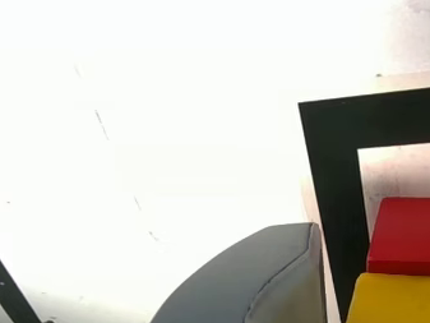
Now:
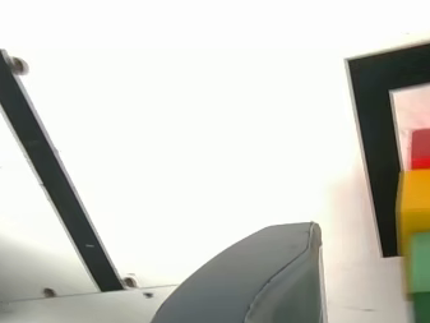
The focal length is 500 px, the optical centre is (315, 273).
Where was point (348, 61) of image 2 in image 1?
[305, 107]
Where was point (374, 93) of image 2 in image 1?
[337, 150]
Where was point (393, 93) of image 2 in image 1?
[363, 152]
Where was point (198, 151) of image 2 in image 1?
[118, 195]
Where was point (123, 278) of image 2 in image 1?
[43, 321]
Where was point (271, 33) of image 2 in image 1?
[200, 61]
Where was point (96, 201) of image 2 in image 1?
[3, 237]
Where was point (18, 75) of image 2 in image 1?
out of view
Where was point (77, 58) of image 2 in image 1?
out of view
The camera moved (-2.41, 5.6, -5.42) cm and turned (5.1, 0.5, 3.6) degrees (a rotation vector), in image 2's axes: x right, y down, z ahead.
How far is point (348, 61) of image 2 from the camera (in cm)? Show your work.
In image 1: (305, 107)
Lens distortion: small
Corrected for the turn = (305, 107) rotated by (-5.1, -0.5, -3.6) degrees = (292, 156)
Shift in y = 156 - 61 = 95 px
Pixels from centre = 156 - 273 = -117 px
Depth = (focal length * move down - pixels from centre * move ahead) / shift = (500 * 5.6 - (-117) * (-5.42)) / 95 = (2800 - 634.14) / 95 = 2165.86 / 95 = 22.8 cm
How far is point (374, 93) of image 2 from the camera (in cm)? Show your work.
In image 1: (337, 150)
Lens distortion: small
Corrected for the turn = (337, 150) rotated by (-5.1, -0.5, -3.6) degrees = (326, 195)
Shift in y = 195 - 93 = 102 px
Pixels from centre = 195 - 273 = -78 px
Depth = (focal length * move down - pixels from centre * move ahead) / shift = (500 * 5.6 - (-78) * (-5.42)) / 102 = (2800 - 422.76) / 102 = 2377.24 / 102 = 23.3 cm
